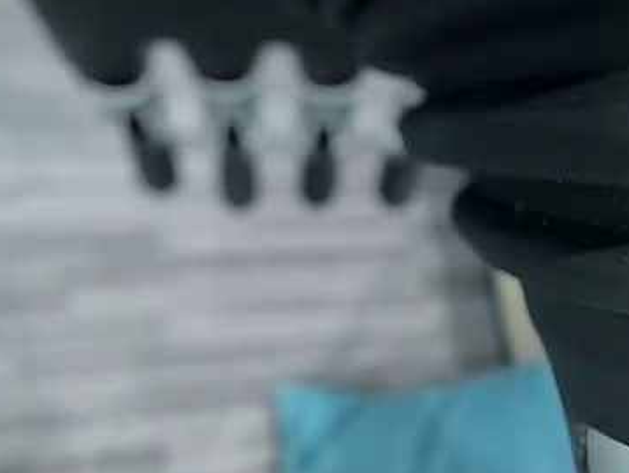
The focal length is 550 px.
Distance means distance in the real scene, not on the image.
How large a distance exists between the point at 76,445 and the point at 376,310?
0.397m

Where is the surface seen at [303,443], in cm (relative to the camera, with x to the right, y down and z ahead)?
(-1.3, 24.2, 61.7)

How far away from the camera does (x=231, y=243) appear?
700 mm

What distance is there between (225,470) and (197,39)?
0.586m

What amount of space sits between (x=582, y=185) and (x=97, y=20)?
7.5 cm

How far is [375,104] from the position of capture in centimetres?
12.0

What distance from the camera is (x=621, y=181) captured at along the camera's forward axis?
0.063 meters

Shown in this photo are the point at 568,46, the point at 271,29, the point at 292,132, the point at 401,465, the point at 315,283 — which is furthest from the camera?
the point at 315,283

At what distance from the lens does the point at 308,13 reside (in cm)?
8.5

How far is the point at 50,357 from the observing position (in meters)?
0.594

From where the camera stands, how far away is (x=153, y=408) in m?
0.602

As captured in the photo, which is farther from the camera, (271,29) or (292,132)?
(292,132)

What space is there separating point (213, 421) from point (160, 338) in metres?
0.115

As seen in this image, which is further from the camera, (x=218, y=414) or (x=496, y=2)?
(x=218, y=414)

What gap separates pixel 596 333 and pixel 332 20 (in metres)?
0.061

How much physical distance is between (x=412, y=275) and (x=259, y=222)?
227 millimetres

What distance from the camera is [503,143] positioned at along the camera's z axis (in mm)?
70

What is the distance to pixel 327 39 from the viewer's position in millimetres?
98

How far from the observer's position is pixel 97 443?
57.5cm

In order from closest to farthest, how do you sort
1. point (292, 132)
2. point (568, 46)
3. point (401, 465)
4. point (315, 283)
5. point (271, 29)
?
1. point (568, 46)
2. point (271, 29)
3. point (292, 132)
4. point (401, 465)
5. point (315, 283)

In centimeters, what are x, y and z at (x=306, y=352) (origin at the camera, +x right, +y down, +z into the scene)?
(-1.0, 14.5, 67.2)

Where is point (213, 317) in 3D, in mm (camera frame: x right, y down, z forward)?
(-123, 99, 656)
